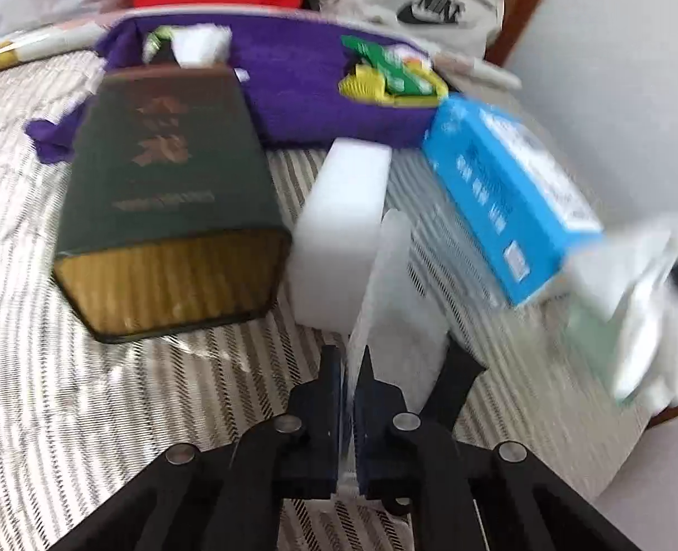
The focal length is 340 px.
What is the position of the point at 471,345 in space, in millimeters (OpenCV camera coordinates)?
(73, 39, 177)

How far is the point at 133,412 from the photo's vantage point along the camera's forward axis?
0.360ft

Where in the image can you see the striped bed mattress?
[3, 327]

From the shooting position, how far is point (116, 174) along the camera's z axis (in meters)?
0.09

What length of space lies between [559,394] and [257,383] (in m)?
0.18

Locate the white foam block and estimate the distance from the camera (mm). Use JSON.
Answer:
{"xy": [342, 238], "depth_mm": 118}

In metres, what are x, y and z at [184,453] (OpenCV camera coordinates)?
(-0.036, 0.041, 0.065)

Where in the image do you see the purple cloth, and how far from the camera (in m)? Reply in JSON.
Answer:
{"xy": [292, 99], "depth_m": 0.190}

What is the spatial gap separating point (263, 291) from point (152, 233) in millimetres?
55

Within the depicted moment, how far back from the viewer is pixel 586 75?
459mm

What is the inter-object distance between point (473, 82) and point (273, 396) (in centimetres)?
55.7

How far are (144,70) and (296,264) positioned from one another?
0.13m

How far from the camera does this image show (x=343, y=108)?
20.8 centimetres

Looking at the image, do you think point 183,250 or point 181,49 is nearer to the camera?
point 183,250

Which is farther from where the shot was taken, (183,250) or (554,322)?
(554,322)

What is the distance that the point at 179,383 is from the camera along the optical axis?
0.12m

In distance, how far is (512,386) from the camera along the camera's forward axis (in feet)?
0.56

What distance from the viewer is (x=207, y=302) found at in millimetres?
123

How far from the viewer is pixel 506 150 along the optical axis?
19.8cm

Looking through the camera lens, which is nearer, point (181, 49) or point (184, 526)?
point (184, 526)

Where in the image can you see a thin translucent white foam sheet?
(387,265)
